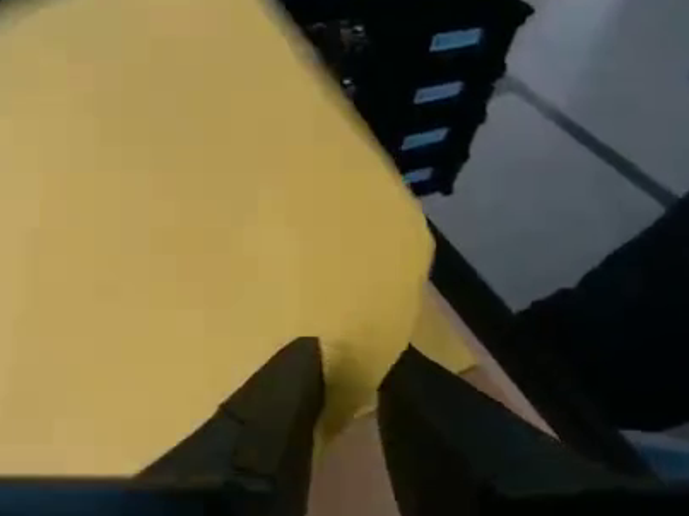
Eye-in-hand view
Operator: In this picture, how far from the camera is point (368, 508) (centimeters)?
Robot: 15.8
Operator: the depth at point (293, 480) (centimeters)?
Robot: 6.7
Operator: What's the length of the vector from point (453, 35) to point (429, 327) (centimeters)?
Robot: 30.5
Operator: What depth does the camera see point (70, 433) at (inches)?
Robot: 5.9
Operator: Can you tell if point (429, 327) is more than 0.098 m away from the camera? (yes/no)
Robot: Yes.
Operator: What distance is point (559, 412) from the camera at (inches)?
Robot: 7.1
